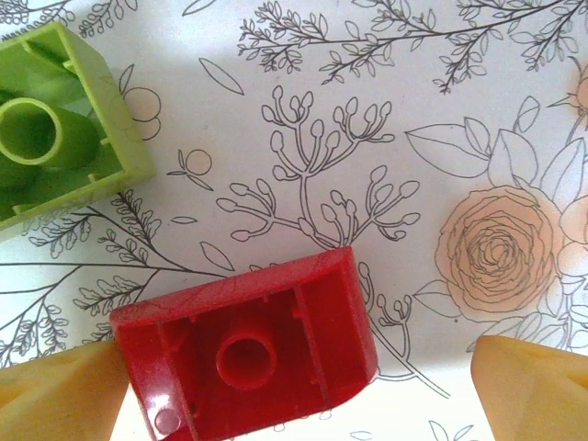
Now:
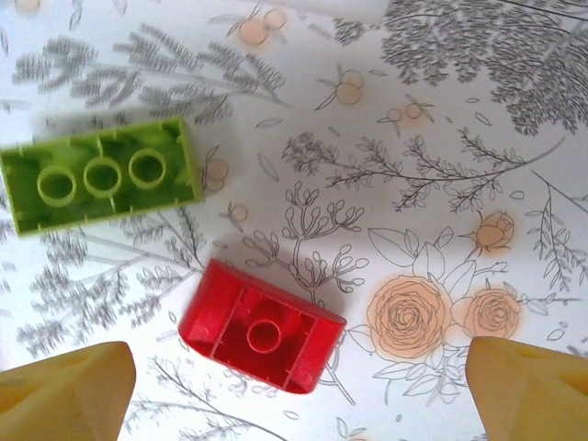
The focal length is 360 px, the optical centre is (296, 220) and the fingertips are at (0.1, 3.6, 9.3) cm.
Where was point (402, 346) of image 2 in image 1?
[500, 296]
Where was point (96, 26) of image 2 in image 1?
out of view
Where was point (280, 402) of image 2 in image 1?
[343, 422]
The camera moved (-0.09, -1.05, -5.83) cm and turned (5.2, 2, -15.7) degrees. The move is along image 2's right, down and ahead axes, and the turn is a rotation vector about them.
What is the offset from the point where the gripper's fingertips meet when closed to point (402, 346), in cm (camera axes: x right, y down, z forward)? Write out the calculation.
Same point in image 1: (500, 296)
Lens distortion: small
Corrected for the turn = (500, 296) rotated by (-5.2, -2, 15.7) degrees = (457, 381)
Disparity in x = 457 - 402 = 55 px
Pixels from centre = 457 - 296 = 161 px
Depth = (focal length * move right - pixels from centre * move ahead) / disparity = (360 * (-0.09) - 161 * (-5.83)) / 55 = (-32.4 - (-938.63)) / 55 = 906.23 / 55 = 16.5 cm
Right of the camera = (x - centre x) * depth / focal length = (402 - 296) * 16.5 / 360 = 4.9 cm
Down from the camera = (y - centre y) * depth / focal length = (346 - 220) * 16.5 / 360 = 5.8 cm
From the fingertips = (right, down, depth) - fingertips = (4.9, 5.8, 16.5) - (0.1, 3.6, 9.3) = (4.8, 2.2, 7.2) cm
Would closing now pinch that exact spot? no
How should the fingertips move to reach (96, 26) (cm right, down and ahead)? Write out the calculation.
Same point in image 1: out of view, so can't triangulate
Depth by eye: about 14.5 cm
Right of the camera: about -8.2 cm
Down from the camera: about -7.9 cm
From the fingertips = (right, down, depth) - fingertips = (-8.2, -7.9, 14.5) - (0.1, 3.6, 9.3) = (-8.3, -11.5, 5.2) cm
Would closing now pinch that exact spot? no
